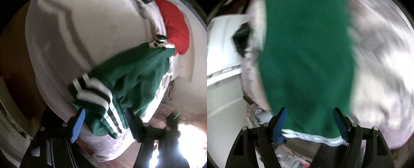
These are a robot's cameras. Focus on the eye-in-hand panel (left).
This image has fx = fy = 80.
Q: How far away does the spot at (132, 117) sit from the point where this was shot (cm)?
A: 8.8 cm
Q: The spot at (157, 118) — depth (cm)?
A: 112.7 cm
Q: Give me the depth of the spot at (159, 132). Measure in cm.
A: 5.7 cm
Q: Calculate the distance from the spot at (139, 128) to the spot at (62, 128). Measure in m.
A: 0.080 m
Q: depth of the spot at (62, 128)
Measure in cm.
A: 6.7 cm
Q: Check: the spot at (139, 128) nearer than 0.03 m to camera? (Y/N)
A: N
